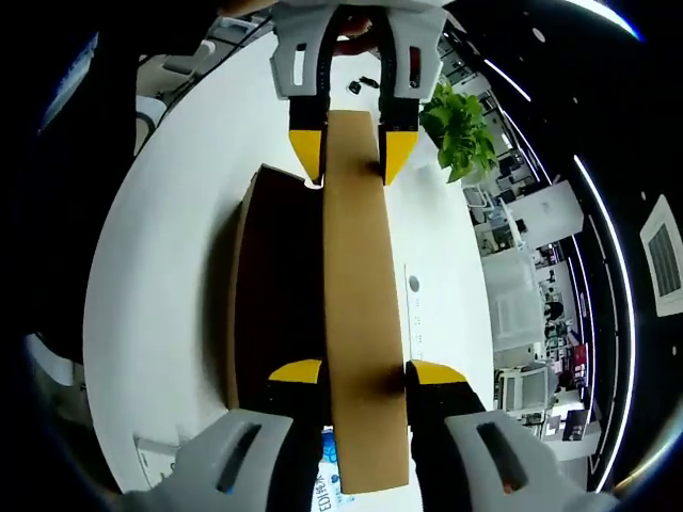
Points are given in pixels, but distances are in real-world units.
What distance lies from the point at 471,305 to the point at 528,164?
5648 millimetres

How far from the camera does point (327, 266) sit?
12.4cm

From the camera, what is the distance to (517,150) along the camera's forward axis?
411.1cm

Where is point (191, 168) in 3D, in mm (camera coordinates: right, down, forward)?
(-251, -141, 251)

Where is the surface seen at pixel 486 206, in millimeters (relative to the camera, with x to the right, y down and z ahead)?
(1920, -813, 2887)

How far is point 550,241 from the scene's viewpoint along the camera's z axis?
3.782 metres

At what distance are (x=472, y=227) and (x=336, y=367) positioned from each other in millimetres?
1090

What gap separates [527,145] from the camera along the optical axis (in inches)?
151.57

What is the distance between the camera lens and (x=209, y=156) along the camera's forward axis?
275mm

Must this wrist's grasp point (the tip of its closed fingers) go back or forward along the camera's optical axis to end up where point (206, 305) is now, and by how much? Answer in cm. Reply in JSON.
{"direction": "forward", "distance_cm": 10.1}

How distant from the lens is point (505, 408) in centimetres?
163.3

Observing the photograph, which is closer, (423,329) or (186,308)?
(186,308)

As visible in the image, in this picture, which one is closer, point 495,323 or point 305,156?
point 305,156

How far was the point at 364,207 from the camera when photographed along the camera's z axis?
0.469 feet

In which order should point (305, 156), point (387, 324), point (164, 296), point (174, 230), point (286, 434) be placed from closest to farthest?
point (286, 434), point (387, 324), point (305, 156), point (164, 296), point (174, 230)

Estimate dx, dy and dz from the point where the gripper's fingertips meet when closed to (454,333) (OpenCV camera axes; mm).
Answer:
(271, 156, 461)

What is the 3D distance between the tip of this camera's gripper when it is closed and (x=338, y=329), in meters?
0.033

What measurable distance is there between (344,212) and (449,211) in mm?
812

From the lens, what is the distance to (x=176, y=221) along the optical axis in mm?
225

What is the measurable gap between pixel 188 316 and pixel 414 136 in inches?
11.65

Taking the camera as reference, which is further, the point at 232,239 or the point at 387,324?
the point at 232,239

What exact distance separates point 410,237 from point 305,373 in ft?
1.703

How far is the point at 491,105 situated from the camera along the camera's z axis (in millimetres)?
4144

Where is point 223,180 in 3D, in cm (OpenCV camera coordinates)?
(-20.5, -12.3, 28.5)

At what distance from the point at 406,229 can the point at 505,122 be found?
6.238 meters

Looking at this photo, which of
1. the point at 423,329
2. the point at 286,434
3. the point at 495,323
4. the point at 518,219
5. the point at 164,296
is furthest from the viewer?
the point at 518,219

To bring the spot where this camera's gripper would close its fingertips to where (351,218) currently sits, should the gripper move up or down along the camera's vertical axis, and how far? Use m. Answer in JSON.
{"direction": "up", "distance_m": 0.082}
